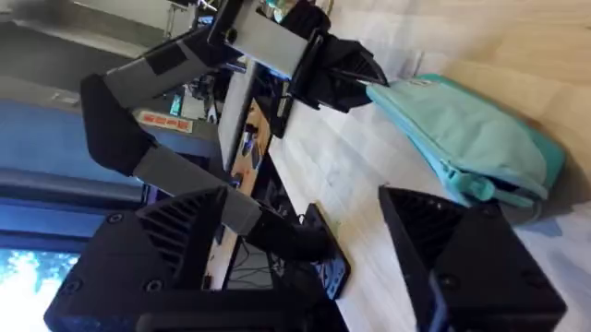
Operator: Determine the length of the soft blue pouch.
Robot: about 8.1 inches
